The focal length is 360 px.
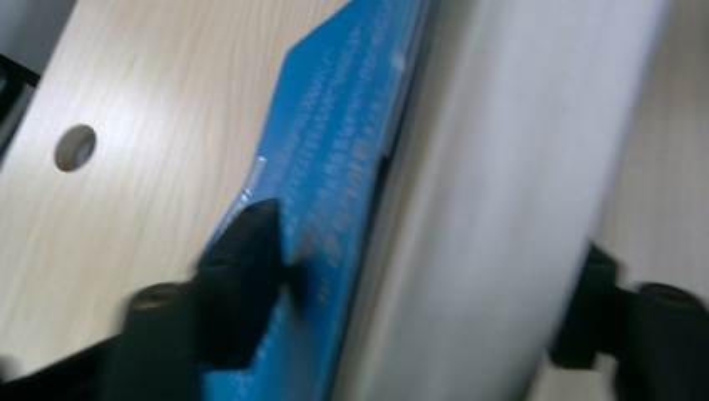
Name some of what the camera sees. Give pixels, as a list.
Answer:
- blue cover [335,167]

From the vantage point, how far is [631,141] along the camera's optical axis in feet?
0.784

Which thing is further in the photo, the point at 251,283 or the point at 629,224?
the point at 629,224

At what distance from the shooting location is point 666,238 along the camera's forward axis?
0.719 ft

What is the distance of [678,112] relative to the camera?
0.237 meters

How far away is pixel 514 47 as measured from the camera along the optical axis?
0.071 meters

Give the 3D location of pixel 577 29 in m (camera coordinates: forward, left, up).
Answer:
(0.067, -0.041, 0.032)

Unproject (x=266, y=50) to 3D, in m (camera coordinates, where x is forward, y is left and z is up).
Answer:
(0.329, 0.080, 0.137)

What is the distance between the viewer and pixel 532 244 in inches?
2.67

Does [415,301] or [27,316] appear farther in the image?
[27,316]

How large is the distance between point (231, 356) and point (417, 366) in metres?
0.036

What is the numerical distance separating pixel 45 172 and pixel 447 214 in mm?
427

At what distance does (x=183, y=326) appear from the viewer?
5.8cm

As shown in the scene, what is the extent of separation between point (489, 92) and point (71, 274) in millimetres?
373

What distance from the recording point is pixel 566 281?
0.225ft

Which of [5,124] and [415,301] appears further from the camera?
[5,124]

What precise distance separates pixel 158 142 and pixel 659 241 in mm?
389

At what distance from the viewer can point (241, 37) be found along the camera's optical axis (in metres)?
0.341
